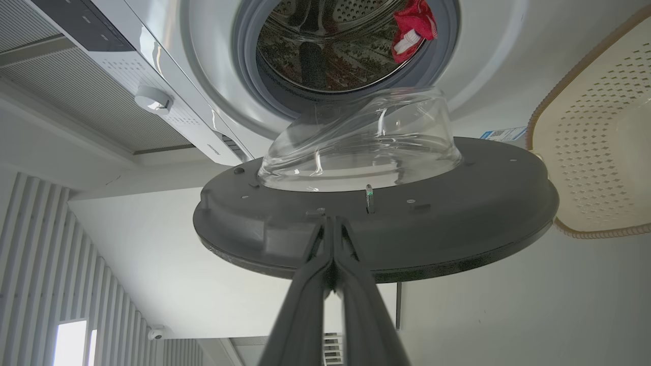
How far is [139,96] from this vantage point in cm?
38.4

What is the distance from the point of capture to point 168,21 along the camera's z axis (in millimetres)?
286

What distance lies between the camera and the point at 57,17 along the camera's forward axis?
27.0 cm

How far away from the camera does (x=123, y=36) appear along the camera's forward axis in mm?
297

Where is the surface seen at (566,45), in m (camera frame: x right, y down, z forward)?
(0.356, -0.231, 0.343)

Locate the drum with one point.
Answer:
(331, 56)

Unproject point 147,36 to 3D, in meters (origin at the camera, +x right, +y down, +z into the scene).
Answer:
(-0.218, -0.207, 0.300)

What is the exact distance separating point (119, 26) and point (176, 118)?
173mm

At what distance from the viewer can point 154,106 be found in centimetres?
40.4

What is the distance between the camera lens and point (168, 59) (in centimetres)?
33.4

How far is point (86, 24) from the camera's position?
0.279 meters

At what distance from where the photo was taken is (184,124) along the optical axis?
46.8 cm
